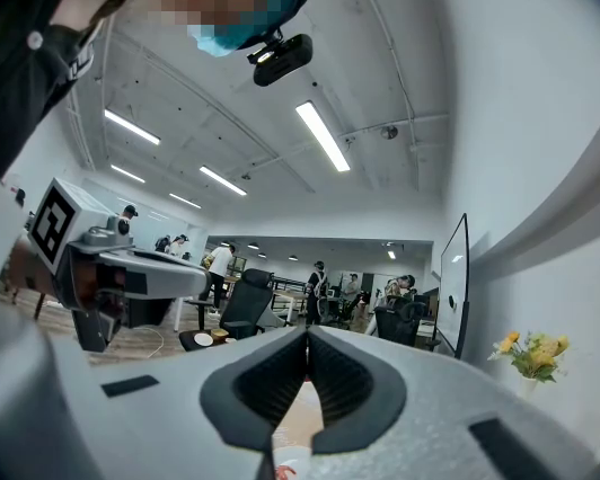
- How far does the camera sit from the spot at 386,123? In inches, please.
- ~65 in
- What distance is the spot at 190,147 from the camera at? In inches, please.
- ~144 in
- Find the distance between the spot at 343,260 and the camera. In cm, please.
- ~504 cm
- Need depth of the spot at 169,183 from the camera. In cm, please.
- ~542 cm
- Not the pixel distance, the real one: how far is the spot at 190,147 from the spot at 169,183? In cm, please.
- ~274 cm
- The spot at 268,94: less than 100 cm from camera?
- no
